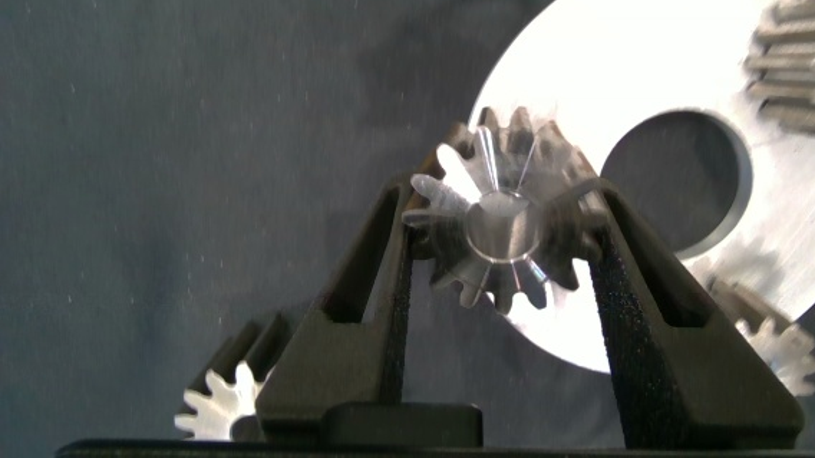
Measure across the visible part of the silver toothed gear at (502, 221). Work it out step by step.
Physical size: about 4.2 cm
Edges: (432, 276), (584, 157)
Size in pixels = sqrt((584 - 432)^2 + (276 - 157)^2) = 193 px
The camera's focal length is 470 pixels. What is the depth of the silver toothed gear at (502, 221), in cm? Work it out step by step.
Distance = focal length * physical size / size in pixels = 470 * 4.2 / 193 = 10.2 cm
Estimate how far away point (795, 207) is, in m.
0.156
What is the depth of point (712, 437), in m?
0.063
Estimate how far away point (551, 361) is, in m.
0.176
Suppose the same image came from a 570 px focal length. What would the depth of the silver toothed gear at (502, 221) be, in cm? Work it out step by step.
Distance = focal length * physical size / size in pixels = 570 * 4.2 / 193 = 12.4 cm
